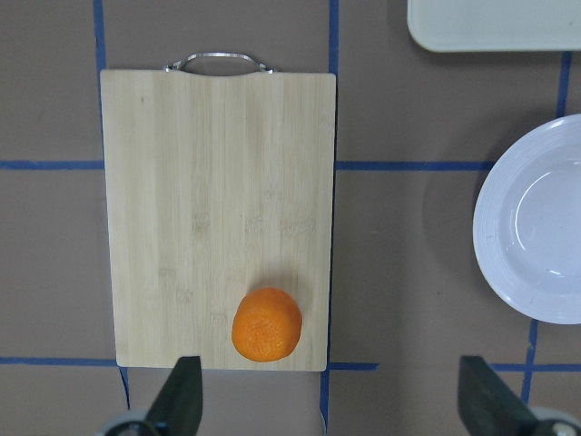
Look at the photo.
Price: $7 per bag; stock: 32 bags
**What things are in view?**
Cutting board, orange fruit, white plate, white tray, gripper fingers

**What's the range from the camera to pixel [199, 242] (inches)?**
Close to 18.4 in.

**For this image, determine the depth of pixel [274, 59]. Give it in inches.**
17.2 in.

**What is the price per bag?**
The price is $7 per bag.

**What's the distance between the orange at [268, 323] and pixel [165, 222] (inches)?**
Straight line: 6.4 in.

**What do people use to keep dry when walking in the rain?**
An umbrella or raincoat

**What's the camera's distance to the orange at [268, 323] (inches)?**
The depth is 16.3 in.

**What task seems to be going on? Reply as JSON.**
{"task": "possibly picking up the round orange fruit from the cutting board"}

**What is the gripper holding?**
The gripper isn't holding anything.

